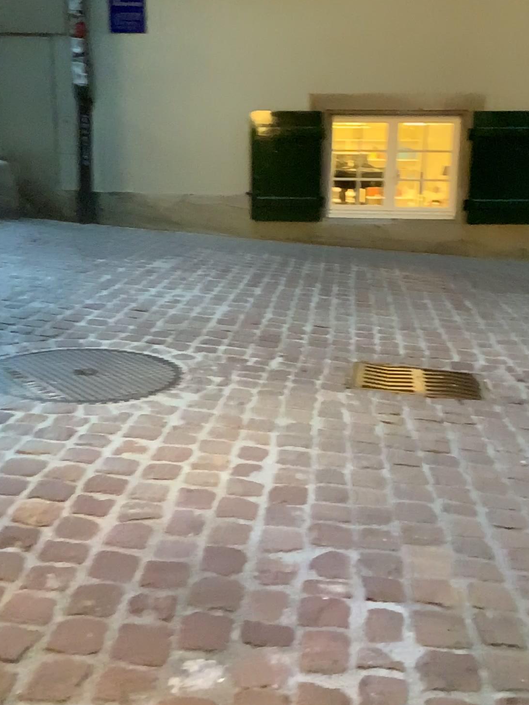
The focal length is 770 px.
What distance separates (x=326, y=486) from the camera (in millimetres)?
2007

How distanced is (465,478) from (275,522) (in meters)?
0.60

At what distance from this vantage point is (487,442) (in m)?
2.39

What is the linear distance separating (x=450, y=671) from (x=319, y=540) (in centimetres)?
46

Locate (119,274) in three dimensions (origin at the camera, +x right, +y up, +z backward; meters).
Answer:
(-0.84, 0.45, -4.48)

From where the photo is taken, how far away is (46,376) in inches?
107

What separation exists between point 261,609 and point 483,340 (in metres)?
2.39

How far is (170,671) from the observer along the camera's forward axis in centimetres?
134

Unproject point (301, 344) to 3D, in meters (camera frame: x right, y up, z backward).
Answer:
(0.16, 0.04, -3.36)

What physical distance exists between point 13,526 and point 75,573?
0.23 meters

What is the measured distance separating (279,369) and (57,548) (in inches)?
56.8

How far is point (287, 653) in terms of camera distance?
1.38 m

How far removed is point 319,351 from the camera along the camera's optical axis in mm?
3281

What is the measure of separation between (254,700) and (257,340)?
217 centimetres

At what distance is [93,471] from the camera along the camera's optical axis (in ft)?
6.59

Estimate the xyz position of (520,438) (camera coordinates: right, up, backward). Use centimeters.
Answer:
(80, -27, -242)

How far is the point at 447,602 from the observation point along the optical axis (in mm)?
1533

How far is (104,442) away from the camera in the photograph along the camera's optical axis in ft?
7.17
